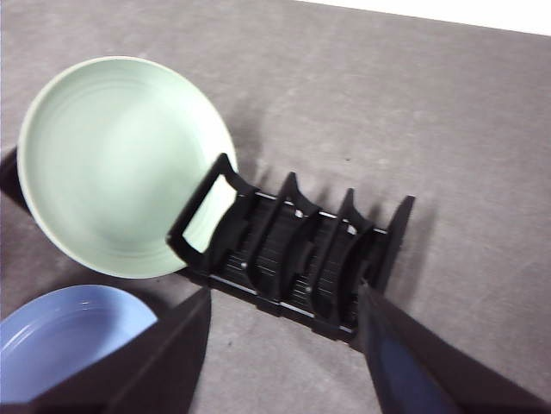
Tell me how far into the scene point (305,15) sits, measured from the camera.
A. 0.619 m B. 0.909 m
A. 0.619 m
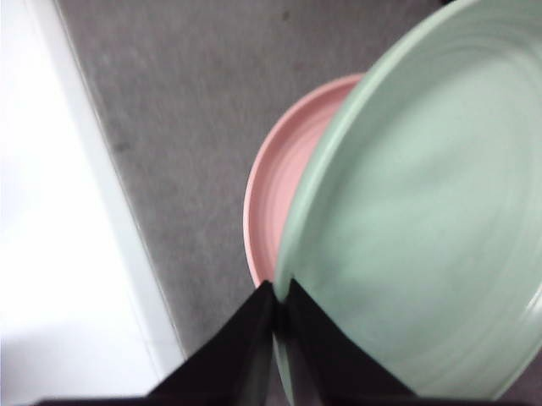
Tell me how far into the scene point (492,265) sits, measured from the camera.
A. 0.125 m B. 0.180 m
B. 0.180 m
